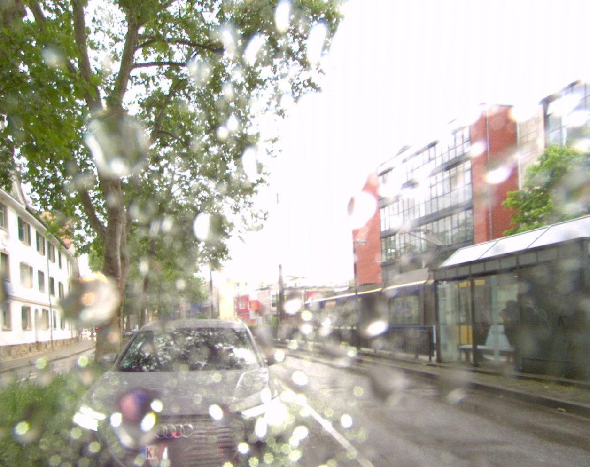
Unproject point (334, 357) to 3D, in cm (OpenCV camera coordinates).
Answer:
(155, 516, 1781)

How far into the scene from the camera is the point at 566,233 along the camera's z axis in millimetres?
9926

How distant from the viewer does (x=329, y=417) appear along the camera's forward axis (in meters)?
7.10

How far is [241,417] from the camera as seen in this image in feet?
10.0

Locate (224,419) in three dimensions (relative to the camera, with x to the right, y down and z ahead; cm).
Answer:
(-54, 140, 301)

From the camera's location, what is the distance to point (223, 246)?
19.5 m

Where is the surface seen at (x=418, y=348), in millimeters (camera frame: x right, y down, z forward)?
(3569, 3427, 13014)

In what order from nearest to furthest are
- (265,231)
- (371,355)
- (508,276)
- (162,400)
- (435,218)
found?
1. (162,400)
2. (508,276)
3. (371,355)
4. (265,231)
5. (435,218)

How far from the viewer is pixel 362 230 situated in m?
52.6

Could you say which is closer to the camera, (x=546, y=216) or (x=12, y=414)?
(x=12, y=414)

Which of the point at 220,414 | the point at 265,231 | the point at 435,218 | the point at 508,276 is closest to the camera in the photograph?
the point at 220,414

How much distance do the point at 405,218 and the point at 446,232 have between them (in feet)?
18.6

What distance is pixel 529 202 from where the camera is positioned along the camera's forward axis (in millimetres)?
30687

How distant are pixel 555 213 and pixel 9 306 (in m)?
32.8

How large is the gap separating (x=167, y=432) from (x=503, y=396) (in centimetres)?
771

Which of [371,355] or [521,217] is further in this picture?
[521,217]

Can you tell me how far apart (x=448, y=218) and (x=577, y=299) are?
35.9m

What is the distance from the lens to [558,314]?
8920 millimetres

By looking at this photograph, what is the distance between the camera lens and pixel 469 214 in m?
41.7

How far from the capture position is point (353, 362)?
15.8 meters

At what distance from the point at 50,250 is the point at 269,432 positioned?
122ft

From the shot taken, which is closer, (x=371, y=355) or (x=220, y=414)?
(x=220, y=414)

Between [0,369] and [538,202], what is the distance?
31.7m
